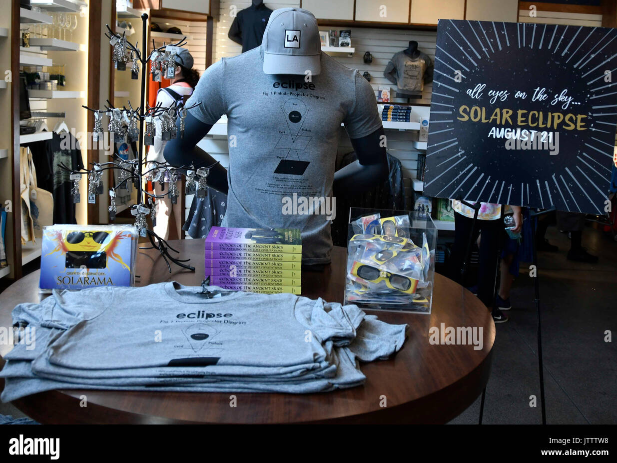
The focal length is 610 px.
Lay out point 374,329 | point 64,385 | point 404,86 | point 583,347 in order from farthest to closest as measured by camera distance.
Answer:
point 404,86, point 583,347, point 374,329, point 64,385

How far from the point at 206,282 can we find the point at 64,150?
13.3ft

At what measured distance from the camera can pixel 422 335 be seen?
133 cm

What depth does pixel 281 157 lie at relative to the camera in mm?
1814

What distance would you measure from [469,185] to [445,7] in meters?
5.29

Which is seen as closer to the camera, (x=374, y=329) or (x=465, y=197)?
(x=374, y=329)

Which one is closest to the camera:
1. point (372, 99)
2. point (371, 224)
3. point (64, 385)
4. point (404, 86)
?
point (64, 385)

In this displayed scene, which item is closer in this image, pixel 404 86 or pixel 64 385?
pixel 64 385

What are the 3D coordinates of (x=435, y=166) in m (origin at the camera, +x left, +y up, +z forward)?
(-0.46, 0.23, 2.17)

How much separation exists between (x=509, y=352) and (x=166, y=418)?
119 inches

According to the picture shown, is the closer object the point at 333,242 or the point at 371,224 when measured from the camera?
the point at 371,224

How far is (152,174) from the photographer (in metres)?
1.65

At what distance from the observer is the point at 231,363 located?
3.43 ft

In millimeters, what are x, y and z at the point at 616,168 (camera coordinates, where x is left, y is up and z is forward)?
(-3466, 711, 6802)

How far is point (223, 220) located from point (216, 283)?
1.79 ft

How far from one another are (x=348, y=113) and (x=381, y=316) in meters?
0.76

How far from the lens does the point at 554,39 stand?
2053 mm

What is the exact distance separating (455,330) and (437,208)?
414 centimetres

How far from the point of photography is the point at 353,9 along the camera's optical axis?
22.2 ft

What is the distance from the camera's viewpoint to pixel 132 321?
1.19 metres

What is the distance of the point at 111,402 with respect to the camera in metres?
0.99

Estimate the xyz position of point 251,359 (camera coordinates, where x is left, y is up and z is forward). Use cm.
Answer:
(10, -22, 105)

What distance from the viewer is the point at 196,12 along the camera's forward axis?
22.2ft
